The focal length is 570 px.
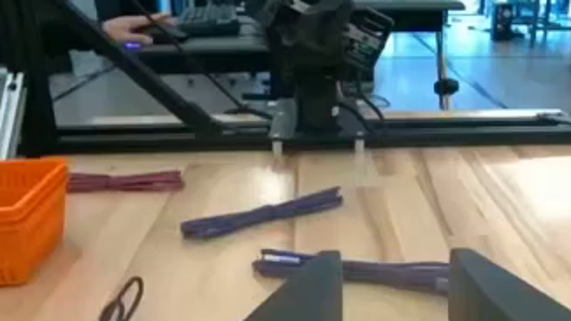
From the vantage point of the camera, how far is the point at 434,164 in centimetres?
69.0

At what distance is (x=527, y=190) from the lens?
0.60m

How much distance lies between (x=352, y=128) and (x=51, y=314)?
443 mm

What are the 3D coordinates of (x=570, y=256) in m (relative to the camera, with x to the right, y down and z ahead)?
(0.245, 0.083, 0.464)

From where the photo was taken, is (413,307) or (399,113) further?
(399,113)

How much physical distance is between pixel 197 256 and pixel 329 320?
435 mm

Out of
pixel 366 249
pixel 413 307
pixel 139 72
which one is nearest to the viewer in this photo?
pixel 413 307

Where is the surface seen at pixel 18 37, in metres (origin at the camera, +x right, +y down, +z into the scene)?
(-0.319, -0.148, 0.725)

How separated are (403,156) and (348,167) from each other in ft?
0.26

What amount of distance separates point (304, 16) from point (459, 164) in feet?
0.92

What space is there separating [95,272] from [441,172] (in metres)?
0.39

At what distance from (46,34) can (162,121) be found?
18.3 cm

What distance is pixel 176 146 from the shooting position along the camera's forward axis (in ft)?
2.52

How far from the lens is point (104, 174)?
67.0 centimetres

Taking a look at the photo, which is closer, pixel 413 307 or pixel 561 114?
pixel 413 307

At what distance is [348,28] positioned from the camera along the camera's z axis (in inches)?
22.87

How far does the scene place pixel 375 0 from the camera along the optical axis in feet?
4.24

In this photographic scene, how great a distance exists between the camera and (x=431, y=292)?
42.5 centimetres

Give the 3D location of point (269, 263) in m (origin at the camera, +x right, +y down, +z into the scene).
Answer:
(-0.011, 0.084, 0.460)

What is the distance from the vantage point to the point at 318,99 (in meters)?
0.74

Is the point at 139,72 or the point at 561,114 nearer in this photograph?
the point at 139,72

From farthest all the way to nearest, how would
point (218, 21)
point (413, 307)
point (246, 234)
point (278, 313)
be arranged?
1. point (218, 21)
2. point (246, 234)
3. point (413, 307)
4. point (278, 313)

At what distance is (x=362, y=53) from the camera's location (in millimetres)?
592
